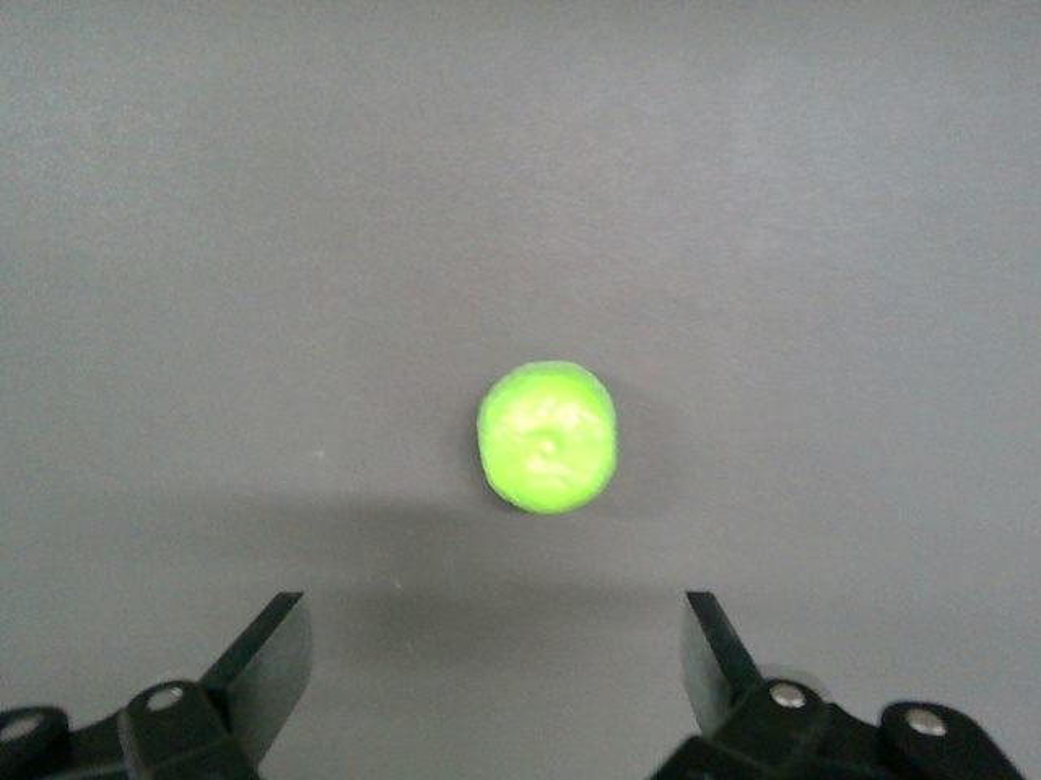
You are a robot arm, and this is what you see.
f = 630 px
The true width of the apple is 63mm.
